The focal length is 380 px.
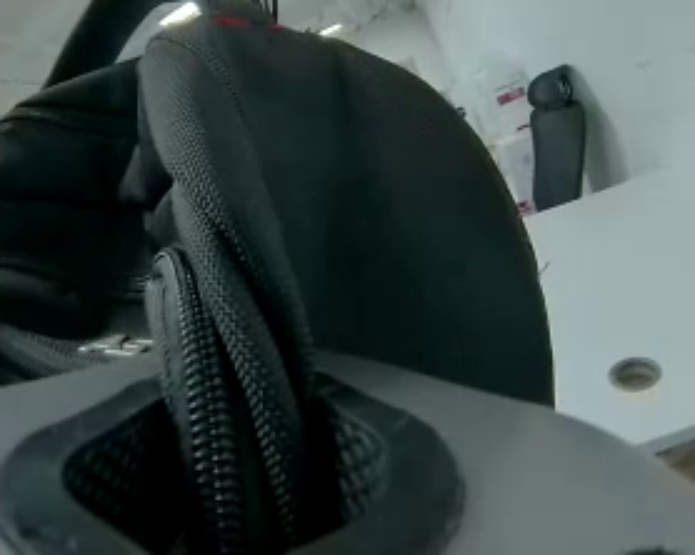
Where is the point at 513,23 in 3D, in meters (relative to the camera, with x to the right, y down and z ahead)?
(1.015, -1.322, 1.808)

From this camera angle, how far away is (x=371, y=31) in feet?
16.37

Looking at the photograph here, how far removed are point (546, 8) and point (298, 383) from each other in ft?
6.19

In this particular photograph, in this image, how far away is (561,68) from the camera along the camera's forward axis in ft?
4.68

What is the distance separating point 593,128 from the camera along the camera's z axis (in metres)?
1.45

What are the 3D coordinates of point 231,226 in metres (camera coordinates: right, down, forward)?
(-0.027, -0.011, 0.086)

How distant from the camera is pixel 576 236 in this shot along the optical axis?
3.015 ft

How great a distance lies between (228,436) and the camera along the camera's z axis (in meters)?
0.08

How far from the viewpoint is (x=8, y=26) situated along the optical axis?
2284 millimetres

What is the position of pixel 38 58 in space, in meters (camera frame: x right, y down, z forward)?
(-3.712, -2.512, 3.044)

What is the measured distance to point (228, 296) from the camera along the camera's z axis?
83mm

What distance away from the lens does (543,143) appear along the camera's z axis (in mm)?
1716

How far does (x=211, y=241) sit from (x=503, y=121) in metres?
2.50

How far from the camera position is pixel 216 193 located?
86mm

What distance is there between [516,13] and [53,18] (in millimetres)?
4349

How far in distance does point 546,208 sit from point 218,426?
2.01 meters

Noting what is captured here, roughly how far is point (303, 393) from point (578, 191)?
1746 millimetres
